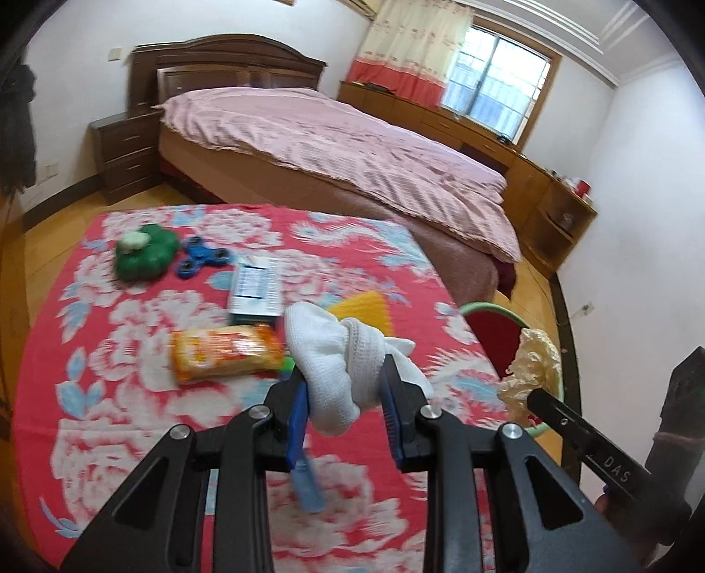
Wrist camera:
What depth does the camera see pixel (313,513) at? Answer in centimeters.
roughly 14.9 centimeters
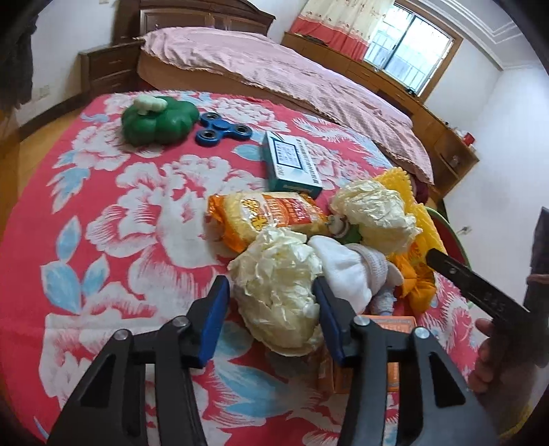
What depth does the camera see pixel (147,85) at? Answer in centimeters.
roughly 101.8 centimeters
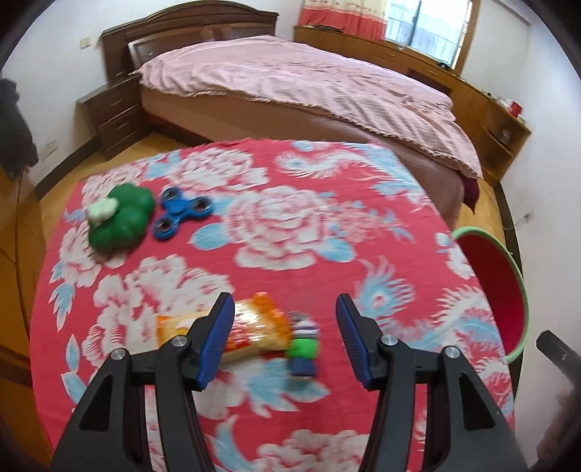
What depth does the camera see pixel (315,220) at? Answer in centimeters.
roughly 23.6 centimeters
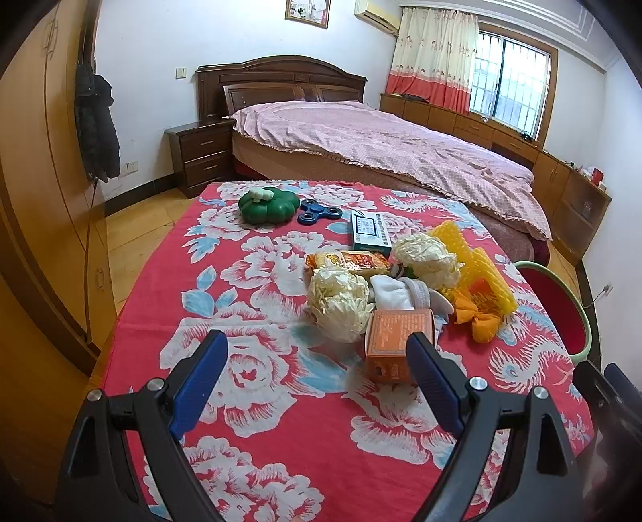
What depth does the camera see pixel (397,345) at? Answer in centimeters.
roughly 16.0 centimeters
